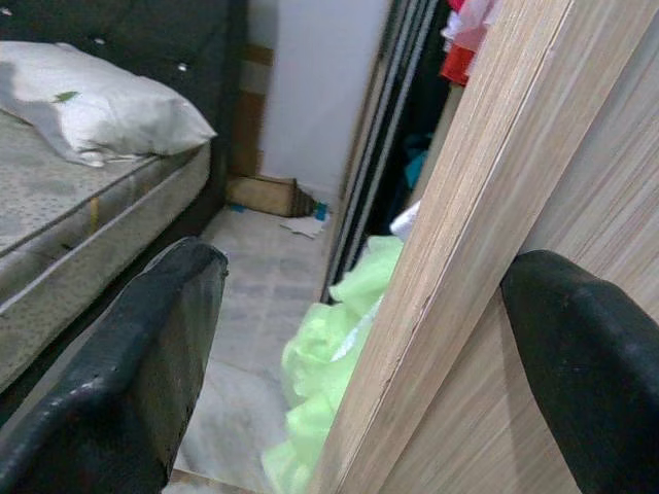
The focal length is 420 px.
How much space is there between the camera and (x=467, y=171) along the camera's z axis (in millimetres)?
92

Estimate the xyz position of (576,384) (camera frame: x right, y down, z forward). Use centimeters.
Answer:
(4.2, 2.4, 7.2)

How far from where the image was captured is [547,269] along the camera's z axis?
0.274ft

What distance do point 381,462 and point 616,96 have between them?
0.364 feet

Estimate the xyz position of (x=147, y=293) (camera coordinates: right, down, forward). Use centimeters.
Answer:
(-3.0, 0.9, 6.9)

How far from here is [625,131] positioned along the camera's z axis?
86mm

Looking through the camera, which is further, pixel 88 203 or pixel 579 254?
pixel 88 203

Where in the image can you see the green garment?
(330, 359)

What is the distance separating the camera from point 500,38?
9.6cm

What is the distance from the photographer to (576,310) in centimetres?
7.2

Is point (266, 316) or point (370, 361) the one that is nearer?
point (370, 361)

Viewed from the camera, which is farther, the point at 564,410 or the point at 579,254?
the point at 579,254

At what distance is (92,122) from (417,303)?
1.03 metres

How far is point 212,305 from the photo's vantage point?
9.3cm

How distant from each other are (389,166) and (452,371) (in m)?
0.85

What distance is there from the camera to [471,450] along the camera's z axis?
0.13 m

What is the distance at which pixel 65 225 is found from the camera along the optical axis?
774mm

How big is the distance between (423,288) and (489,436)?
0.06 m
